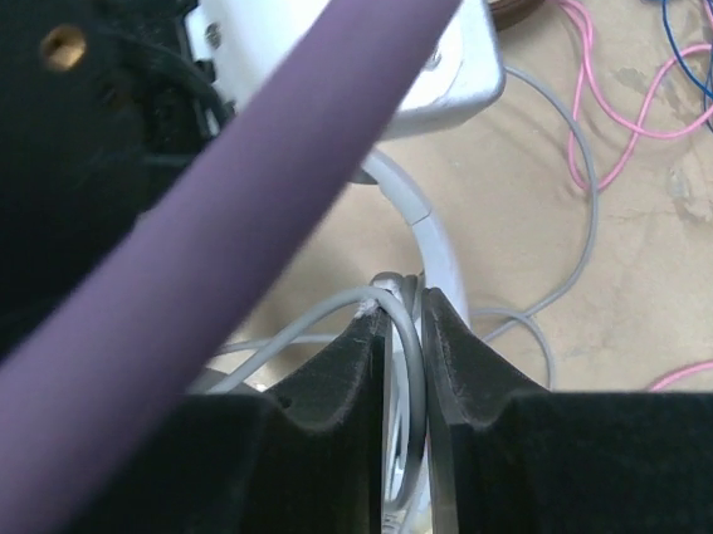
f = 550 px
To tow the brown headphones seen at 511,9 closer to the centre of the photo, which side of it should the rope be tied to, right or left?
=> Left.
To slide the brown headphones seen at 511,9 to the nearest side edge of the photo, which way should it move, right or left?
=> Right.
